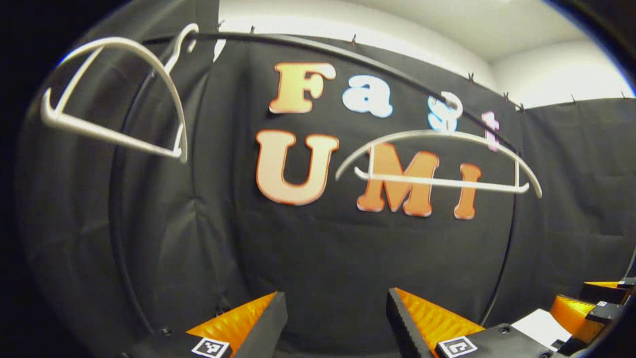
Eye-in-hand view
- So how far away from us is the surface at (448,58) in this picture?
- 879 millimetres, roughly.
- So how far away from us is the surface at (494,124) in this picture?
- 800 millimetres, roughly.
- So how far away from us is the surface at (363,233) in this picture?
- 850 millimetres, roughly.
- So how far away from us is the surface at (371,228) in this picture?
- 850 millimetres, roughly.
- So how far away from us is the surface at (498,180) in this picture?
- 806 millimetres, roughly.
